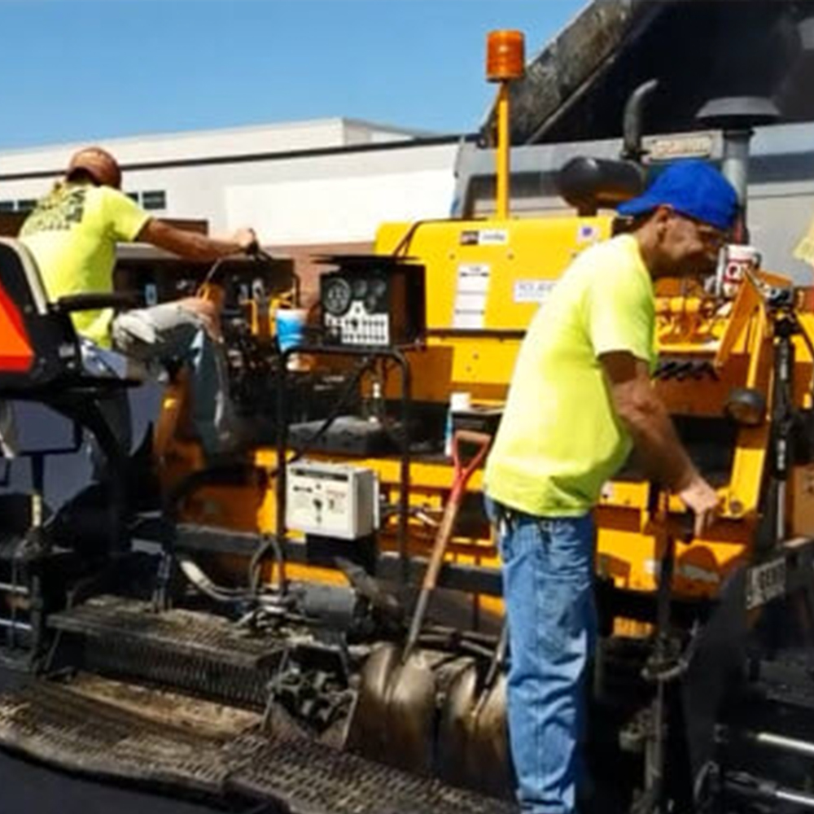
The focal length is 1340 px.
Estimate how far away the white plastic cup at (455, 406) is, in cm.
419.1
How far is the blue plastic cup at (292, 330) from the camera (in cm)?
460.9
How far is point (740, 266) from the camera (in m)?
3.832
